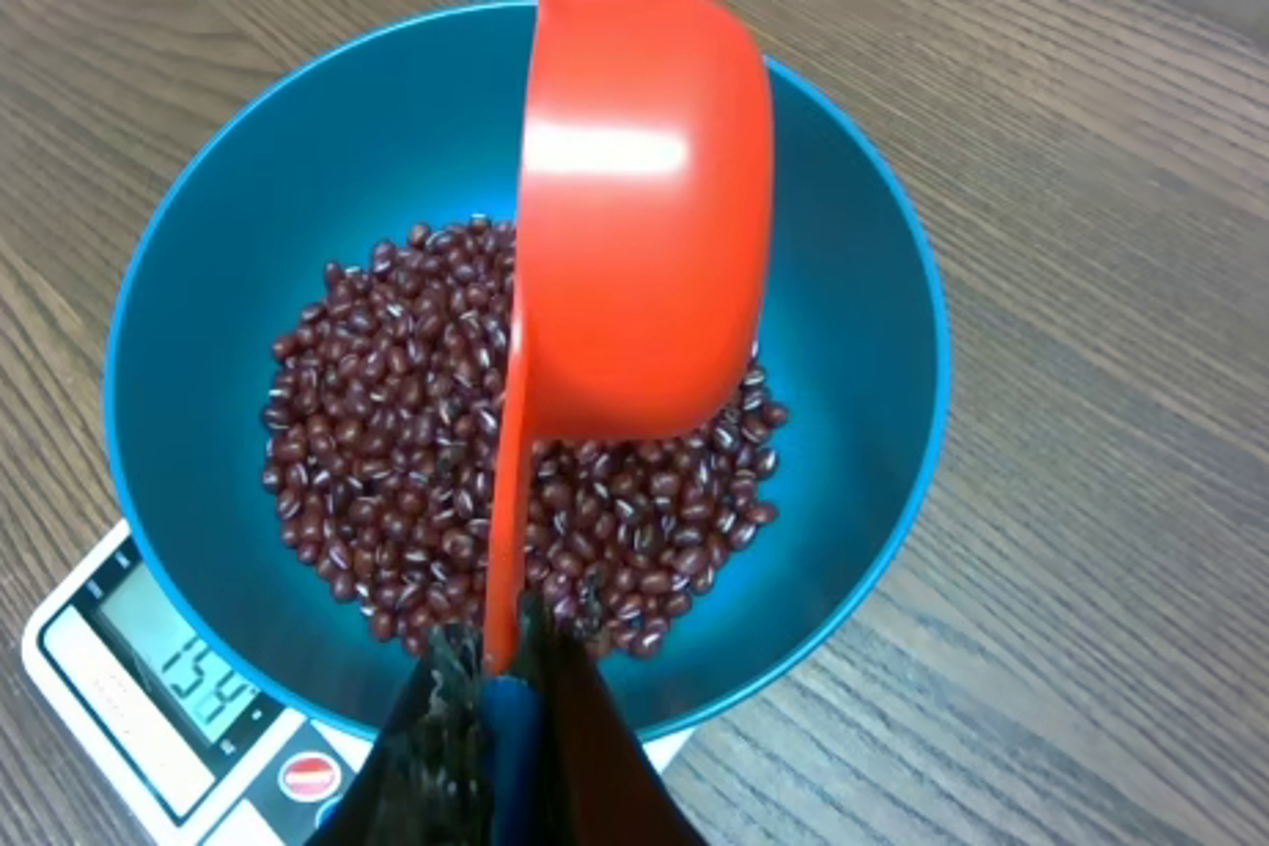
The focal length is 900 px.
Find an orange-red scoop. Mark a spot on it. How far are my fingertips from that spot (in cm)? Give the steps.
Where the fingertips would meet: pixel (529, 675), depth ~ 9.5 cm
Orange-red scoop: pixel (644, 201), depth ~ 9.9 cm
Ahead = object depth - fingertip depth = 9.9 - 9.5 = 0.4 cm
Right of the fingertips ~ 1.3 cm
Down from the fingertips ~ -5.1 cm
Distance = sqrt(ahead**2 + right**2 + down**2) = sqrt(0.4**2 + 1.3**2 + (-5.1)**2) = 5.3 cm
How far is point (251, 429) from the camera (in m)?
0.22
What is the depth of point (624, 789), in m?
0.06
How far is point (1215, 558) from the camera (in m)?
0.25
